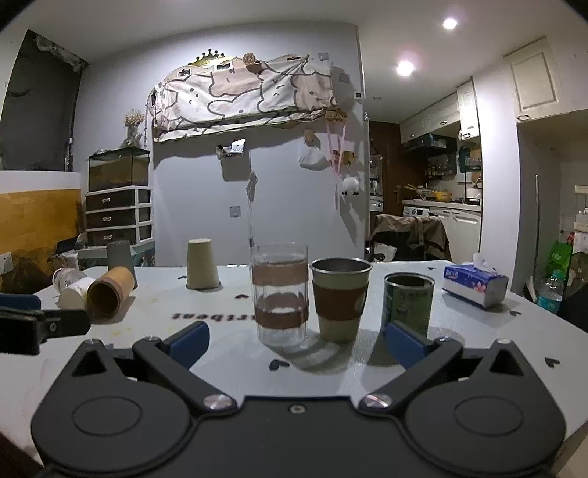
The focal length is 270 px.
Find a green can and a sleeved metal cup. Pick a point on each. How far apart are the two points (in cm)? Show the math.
Green can: pixel (407, 303), depth ≈ 32.7 cm
Sleeved metal cup: pixel (340, 299), depth ≈ 33.2 cm
Difference in the image plane ≈ 8.7 cm
Depth difference = 33.2 − 32.7 = 0.5 cm
Distance = √(difference in the image plane² + depth difference²) = √(8.7² + 0.5²) = 8.7 cm
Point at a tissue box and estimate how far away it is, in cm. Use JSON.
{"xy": [474, 285], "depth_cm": 42.3}
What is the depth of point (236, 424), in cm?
4.9
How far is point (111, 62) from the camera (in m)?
1.071
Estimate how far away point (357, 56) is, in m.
1.156
